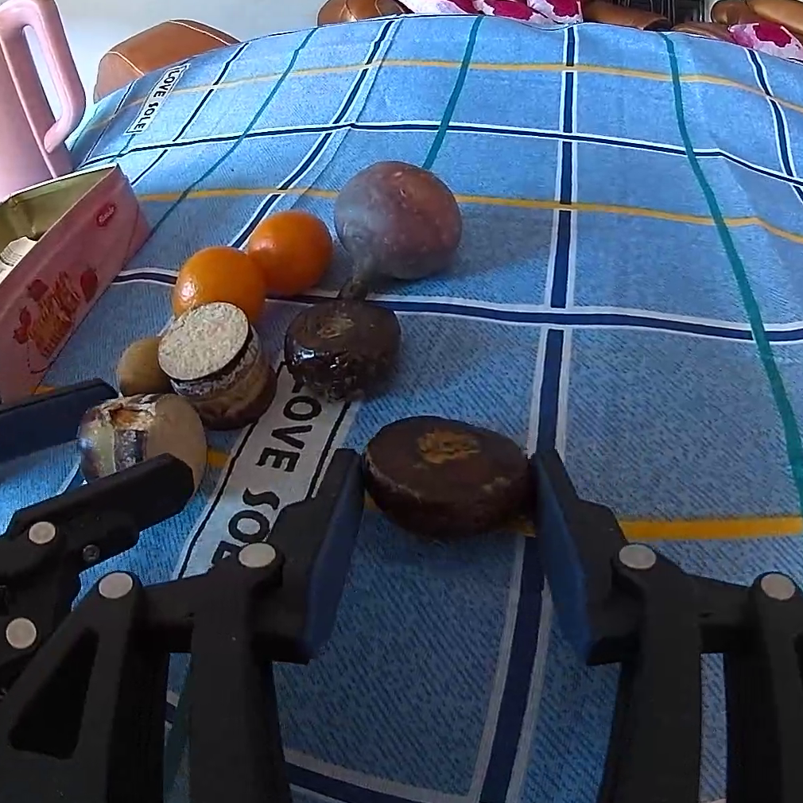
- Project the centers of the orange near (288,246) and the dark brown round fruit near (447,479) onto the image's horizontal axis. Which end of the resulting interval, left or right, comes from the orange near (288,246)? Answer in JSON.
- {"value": "left"}
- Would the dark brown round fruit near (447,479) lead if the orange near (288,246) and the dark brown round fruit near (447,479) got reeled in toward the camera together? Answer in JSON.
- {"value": "yes"}
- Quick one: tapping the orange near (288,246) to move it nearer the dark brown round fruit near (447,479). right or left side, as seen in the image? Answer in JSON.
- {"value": "left"}
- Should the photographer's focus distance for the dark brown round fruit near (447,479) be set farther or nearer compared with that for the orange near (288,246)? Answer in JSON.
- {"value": "nearer"}
